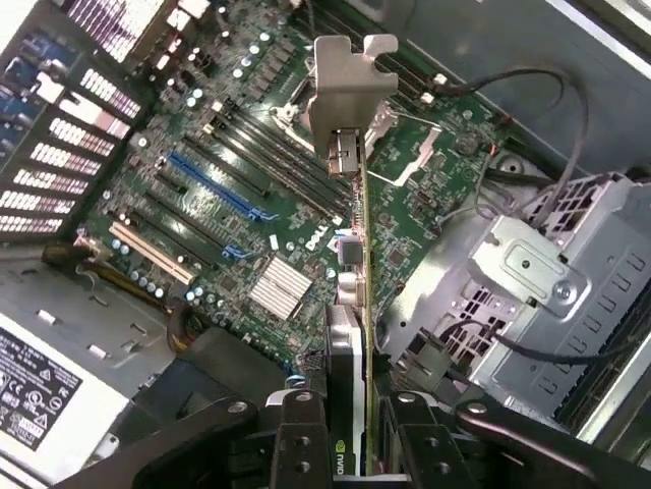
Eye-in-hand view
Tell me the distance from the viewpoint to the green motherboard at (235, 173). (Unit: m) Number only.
0.361
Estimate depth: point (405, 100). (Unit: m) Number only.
0.362
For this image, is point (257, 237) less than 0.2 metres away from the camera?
No.
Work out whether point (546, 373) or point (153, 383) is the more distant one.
point (546, 373)
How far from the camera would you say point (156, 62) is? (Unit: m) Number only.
0.346
